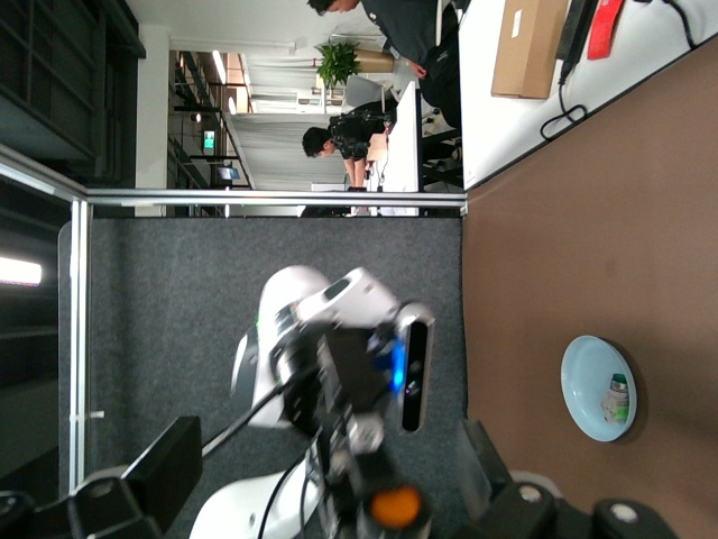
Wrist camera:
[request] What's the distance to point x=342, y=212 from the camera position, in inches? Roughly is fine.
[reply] Its depth is about 58in.
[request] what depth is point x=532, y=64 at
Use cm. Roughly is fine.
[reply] The camera is 90cm from point x=532, y=64.
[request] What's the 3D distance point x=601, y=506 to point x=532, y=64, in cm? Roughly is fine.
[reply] They're about 98cm apart.
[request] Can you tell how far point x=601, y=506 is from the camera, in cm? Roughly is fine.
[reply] Point x=601, y=506 sits about 10cm away.
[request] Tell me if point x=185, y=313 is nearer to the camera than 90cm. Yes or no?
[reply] No
